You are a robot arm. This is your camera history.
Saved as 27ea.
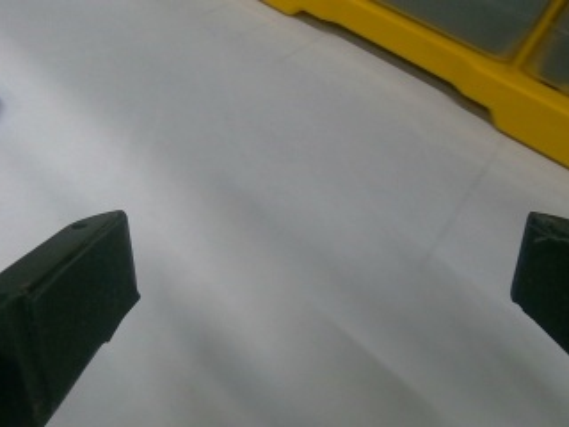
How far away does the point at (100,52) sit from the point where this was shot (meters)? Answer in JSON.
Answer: {"result_m": 0.20}
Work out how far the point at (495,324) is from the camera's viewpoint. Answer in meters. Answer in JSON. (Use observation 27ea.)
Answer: {"result_m": 0.13}
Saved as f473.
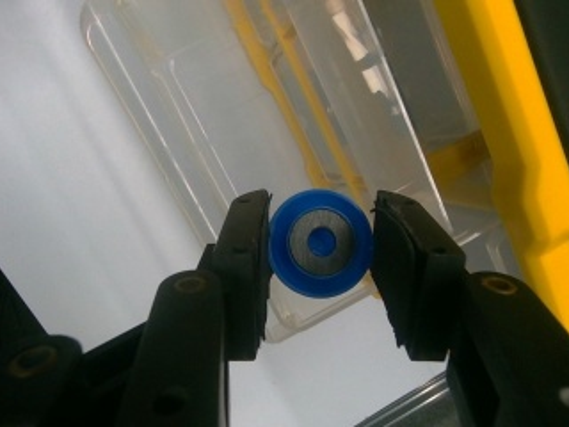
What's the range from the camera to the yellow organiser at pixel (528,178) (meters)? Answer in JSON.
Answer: {"result_m": 0.12}
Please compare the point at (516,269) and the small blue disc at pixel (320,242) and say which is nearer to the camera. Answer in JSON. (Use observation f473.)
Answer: {"result": "small blue disc at pixel (320,242)"}
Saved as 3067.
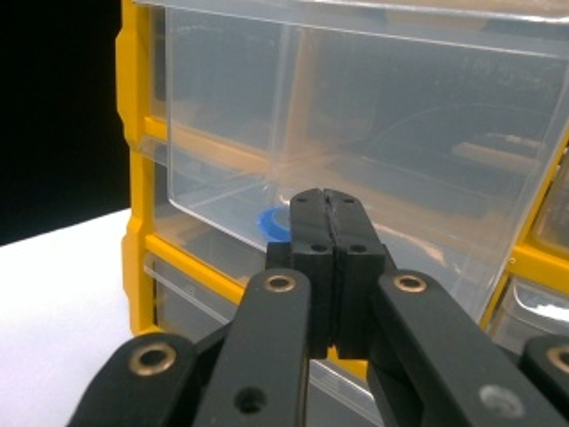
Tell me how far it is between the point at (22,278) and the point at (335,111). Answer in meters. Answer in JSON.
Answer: {"result_m": 0.41}
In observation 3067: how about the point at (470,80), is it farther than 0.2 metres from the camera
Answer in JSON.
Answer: {"result": false}
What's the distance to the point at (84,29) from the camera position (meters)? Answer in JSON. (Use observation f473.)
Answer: {"result_m": 0.37}
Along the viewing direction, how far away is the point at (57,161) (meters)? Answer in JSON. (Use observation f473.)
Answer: {"result_m": 0.38}
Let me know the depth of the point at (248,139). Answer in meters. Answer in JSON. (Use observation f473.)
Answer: {"result_m": 0.41}
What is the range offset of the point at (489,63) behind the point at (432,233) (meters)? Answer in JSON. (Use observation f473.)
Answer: {"result_m": 0.03}
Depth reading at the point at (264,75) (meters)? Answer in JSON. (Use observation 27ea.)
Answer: {"result_m": 0.20}
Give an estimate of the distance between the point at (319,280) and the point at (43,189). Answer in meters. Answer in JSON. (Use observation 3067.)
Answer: {"result_m": 0.54}
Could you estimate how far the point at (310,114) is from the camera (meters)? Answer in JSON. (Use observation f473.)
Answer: {"result_m": 0.33}
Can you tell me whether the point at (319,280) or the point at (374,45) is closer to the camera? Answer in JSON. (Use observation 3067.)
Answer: {"result": "point at (319,280)"}
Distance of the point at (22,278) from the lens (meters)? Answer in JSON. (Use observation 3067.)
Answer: {"result_m": 0.42}
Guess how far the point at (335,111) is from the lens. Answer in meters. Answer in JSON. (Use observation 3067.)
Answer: {"result_m": 0.19}
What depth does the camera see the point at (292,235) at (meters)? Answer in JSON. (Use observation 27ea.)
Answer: {"result_m": 0.15}
